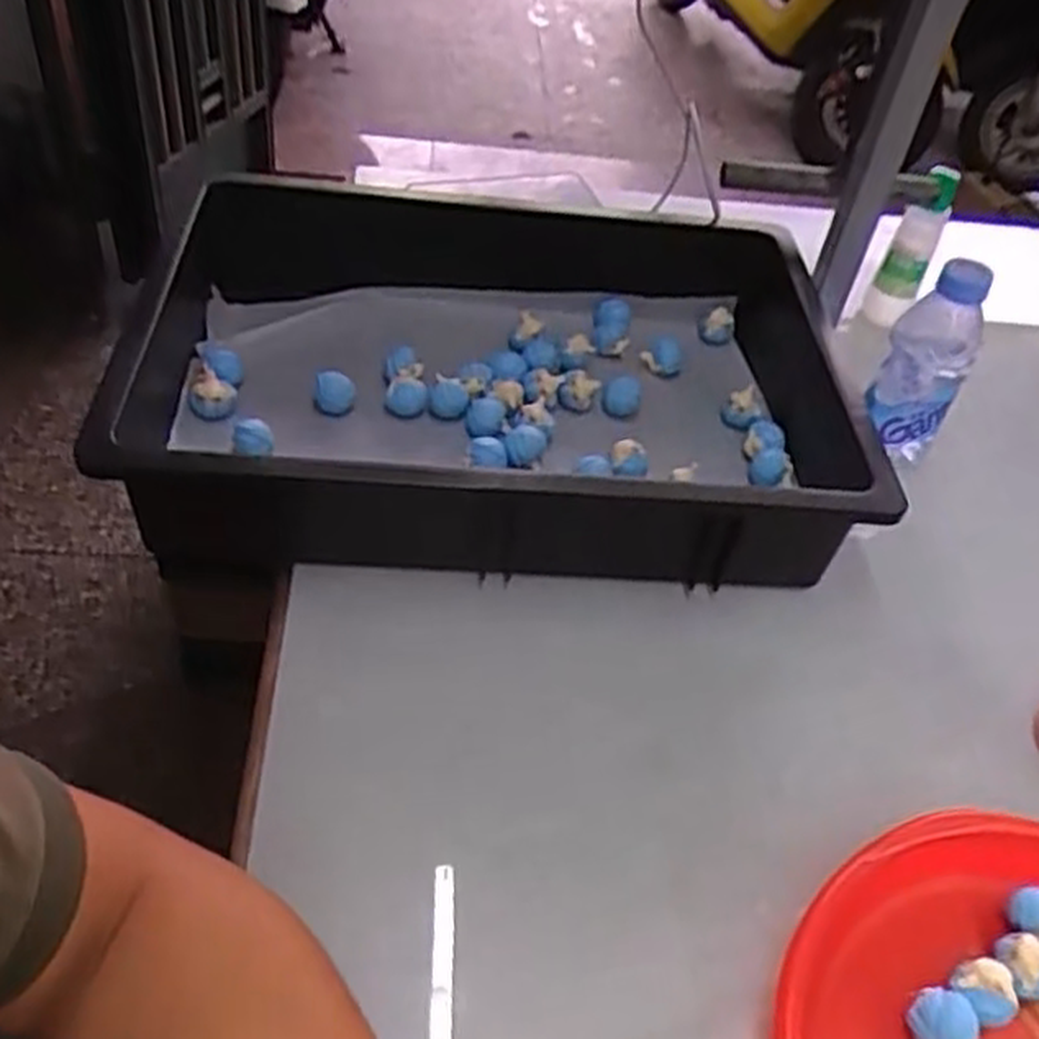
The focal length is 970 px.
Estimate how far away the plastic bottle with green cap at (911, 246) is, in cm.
78.5
